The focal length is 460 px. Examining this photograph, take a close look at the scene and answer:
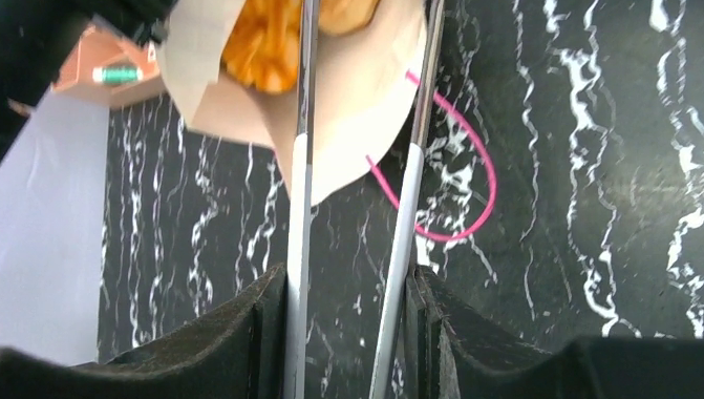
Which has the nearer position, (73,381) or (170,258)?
(73,381)

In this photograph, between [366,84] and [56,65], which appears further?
[366,84]

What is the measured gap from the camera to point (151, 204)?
0.66m

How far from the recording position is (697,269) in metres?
0.27

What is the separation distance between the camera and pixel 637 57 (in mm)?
304

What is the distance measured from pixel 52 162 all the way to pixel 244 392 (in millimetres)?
774

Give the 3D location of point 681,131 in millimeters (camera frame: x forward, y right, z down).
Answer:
(283, 212, -44)

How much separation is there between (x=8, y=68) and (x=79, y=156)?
609 mm

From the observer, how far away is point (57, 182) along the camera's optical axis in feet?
2.37

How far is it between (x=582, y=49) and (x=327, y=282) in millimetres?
296

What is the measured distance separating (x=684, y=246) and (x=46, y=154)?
2.653 ft

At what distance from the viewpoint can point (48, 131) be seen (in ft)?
2.34

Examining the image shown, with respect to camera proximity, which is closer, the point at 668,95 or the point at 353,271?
the point at 668,95

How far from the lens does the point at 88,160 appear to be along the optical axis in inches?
29.75

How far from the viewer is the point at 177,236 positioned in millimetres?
608

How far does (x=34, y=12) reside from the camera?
206mm

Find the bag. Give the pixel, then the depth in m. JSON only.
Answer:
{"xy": [356, 107], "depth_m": 0.387}

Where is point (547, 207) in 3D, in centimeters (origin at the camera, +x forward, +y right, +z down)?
(32.9, 14.4, 0.6)
